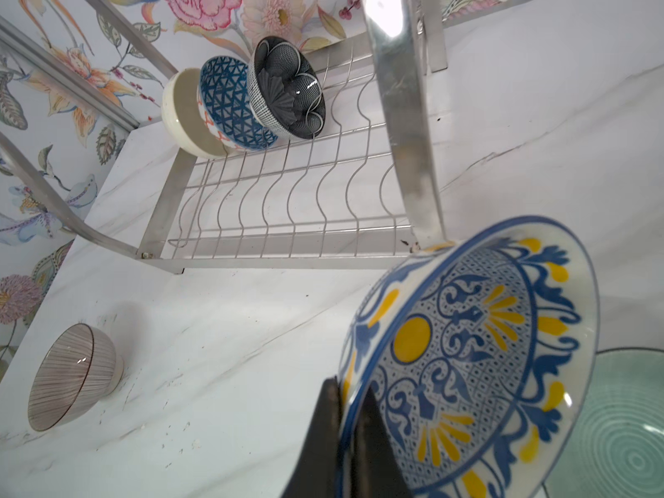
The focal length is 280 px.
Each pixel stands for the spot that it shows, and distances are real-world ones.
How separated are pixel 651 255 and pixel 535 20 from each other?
0.933ft

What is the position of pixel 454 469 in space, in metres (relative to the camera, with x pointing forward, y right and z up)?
(0.125, 0.055, -0.091)

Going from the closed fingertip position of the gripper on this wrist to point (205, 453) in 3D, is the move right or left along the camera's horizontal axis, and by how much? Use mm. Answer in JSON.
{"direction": "left", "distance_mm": 135}

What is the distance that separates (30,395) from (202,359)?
9.13 inches

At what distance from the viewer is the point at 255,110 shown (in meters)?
0.309

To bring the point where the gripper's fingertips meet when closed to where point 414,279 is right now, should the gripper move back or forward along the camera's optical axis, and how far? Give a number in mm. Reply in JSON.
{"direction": "back", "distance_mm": 19}

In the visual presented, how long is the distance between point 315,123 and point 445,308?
0.303 m

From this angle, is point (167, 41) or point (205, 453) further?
point (167, 41)

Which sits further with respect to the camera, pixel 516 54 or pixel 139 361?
pixel 139 361

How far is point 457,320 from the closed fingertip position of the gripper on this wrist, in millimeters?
76

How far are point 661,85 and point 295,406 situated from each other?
1.438 feet

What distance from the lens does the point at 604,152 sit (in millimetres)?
234

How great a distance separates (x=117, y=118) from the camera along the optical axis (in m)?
0.737

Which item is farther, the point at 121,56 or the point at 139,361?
the point at 121,56

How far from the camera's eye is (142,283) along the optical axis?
46.6cm

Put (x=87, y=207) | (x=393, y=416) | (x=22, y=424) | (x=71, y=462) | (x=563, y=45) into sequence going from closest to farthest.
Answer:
1. (x=393, y=416)
2. (x=563, y=45)
3. (x=71, y=462)
4. (x=22, y=424)
5. (x=87, y=207)

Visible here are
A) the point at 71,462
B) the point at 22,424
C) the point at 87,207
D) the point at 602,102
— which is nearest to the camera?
the point at 602,102

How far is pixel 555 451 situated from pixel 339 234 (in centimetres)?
24.7

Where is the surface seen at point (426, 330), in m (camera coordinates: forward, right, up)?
(0.137, 0.047, -0.037)

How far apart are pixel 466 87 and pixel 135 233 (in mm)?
590

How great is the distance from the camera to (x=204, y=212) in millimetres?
462

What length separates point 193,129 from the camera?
0.365 metres

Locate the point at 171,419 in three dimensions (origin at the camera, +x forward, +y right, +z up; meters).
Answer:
(0.343, -0.187, -0.187)

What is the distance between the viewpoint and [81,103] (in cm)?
69.2

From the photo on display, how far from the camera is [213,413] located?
321mm

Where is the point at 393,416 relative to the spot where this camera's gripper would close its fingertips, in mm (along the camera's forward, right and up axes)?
(28, 24, -23)

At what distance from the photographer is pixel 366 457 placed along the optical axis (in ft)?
0.209
